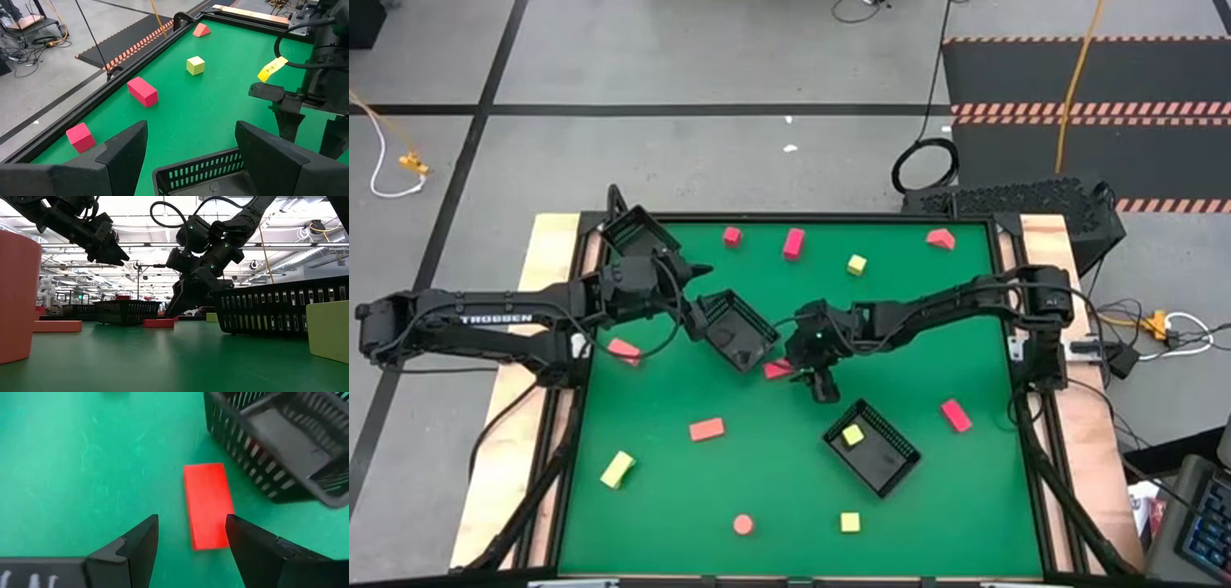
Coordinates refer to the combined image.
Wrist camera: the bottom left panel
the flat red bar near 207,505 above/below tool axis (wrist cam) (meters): up: 0.004
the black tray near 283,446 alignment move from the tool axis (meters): right: 0.085, up: 0.038
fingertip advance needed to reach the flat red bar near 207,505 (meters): 0.013
